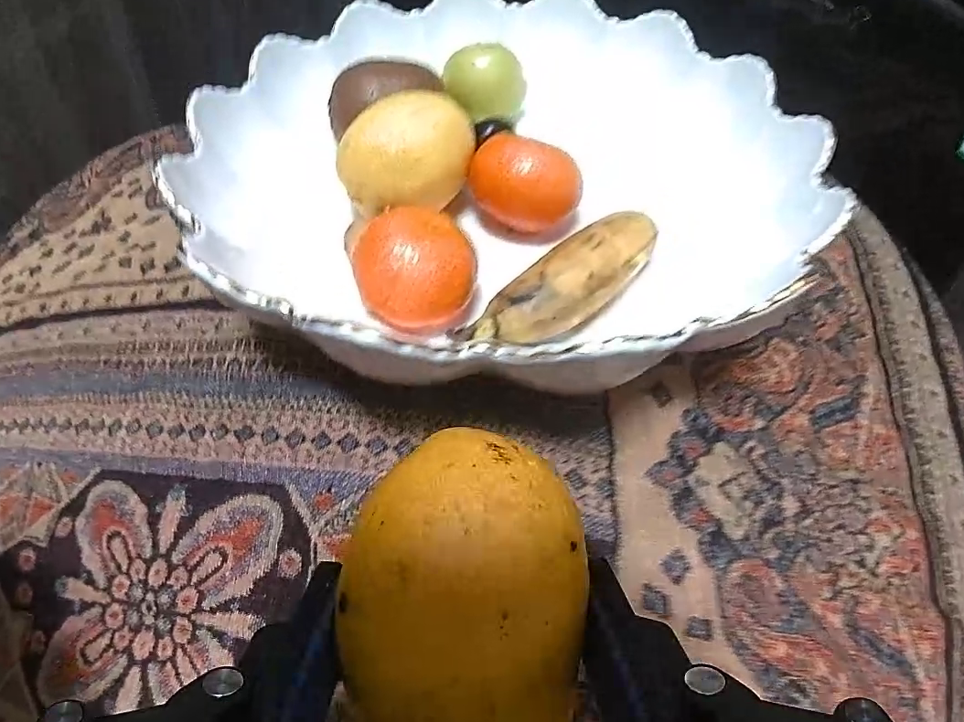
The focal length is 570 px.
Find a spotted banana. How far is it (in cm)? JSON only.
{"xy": [568, 276], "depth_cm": 18.4}
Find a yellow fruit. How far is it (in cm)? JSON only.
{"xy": [405, 153], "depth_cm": 20.2}
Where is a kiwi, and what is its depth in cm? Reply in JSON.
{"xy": [376, 89], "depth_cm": 23.0}
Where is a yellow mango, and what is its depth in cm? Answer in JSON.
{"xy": [463, 619], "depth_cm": 8.9}
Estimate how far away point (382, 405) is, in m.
0.202
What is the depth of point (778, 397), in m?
0.195
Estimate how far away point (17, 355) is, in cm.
22.2
